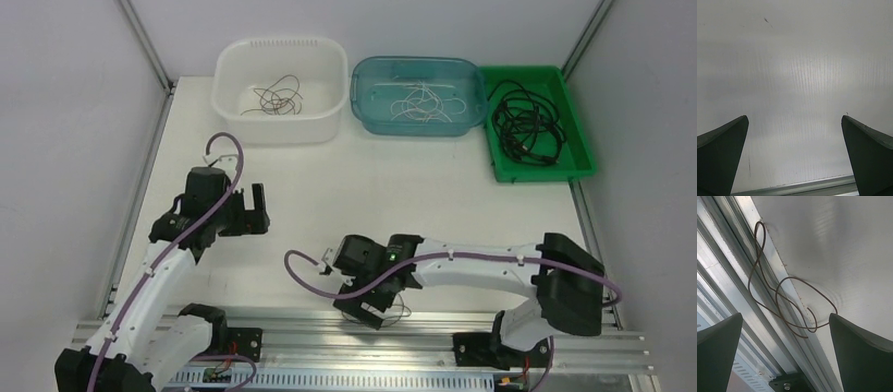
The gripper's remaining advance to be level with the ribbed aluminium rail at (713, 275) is 5 centimeters.
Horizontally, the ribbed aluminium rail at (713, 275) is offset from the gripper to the left.
